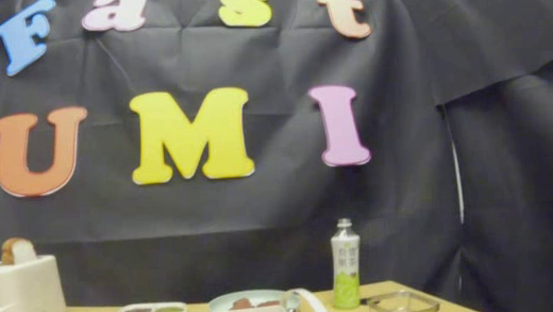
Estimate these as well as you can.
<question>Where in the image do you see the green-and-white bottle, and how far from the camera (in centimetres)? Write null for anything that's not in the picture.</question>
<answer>347,264, 68.5 cm</answer>
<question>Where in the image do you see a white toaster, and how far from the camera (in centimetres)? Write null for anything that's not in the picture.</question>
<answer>17,286, 44.8 cm</answer>
